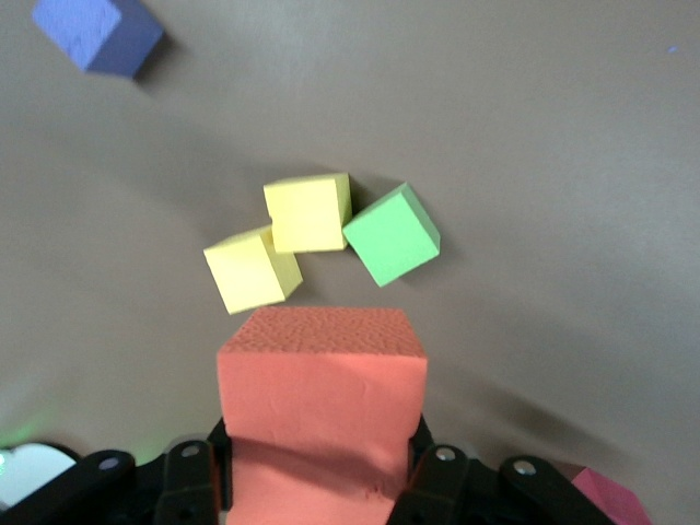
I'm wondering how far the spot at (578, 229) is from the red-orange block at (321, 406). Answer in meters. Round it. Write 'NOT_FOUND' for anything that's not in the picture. 0.35 m
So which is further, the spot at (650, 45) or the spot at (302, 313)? The spot at (650, 45)
